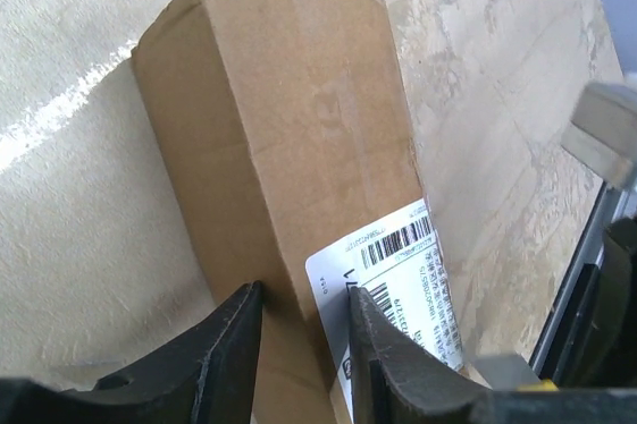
<question>Can you tell if the barcode label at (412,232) is to the right of your hand? (Y/N)</question>
<answer>Y</answer>
<question>With the brown box at (268,76) as the goal, is the required motion of the barcode label to the left or to the right in the image?</question>
<answer>Left</answer>
